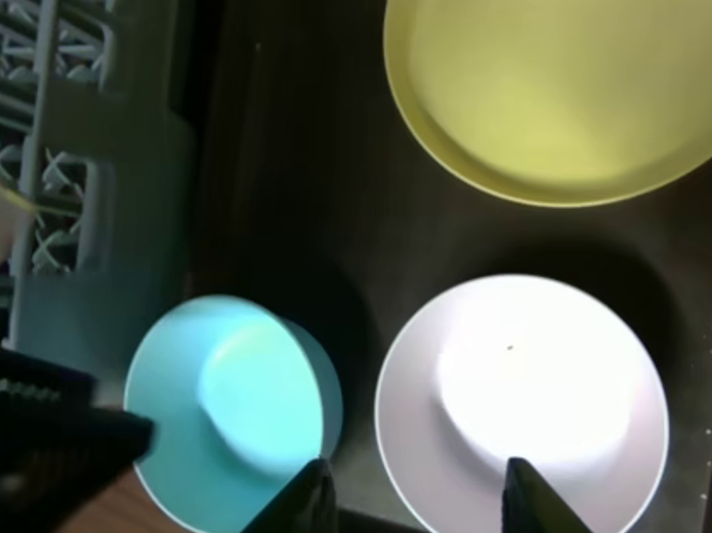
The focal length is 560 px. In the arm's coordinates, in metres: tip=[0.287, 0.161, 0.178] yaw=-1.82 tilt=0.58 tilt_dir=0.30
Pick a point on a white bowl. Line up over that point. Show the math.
White bowl: pixel (521, 380)
Going straight down, the gripper lands at: (536, 397)
Gap right in the picture ≈ -0.007 m
Gap up in the picture ≈ 0.008 m
Picture right, in the arm's axes = (cos(yaw), sin(yaw)) = (cos(-1.82), sin(-1.82)) = (-0.247, -0.969)
Picture up, in the arm's axes = (-sin(yaw), cos(yaw)) = (0.969, -0.247)
Move = gap right * picture right + gap up * picture up = -0.007 * (-0.247, -0.969) + 0.008 * (0.969, -0.247) = (0.009, 0.005) m
Target = tip + move = (0.287, 0.161) + (0.009, 0.005) = (0.296, 0.166) m
Distance to move = sqrt(0.009^2 + 0.005^2) = 0.010 m
Already lined up (within 0.02 m)? 0.010 < 0.02, so yes
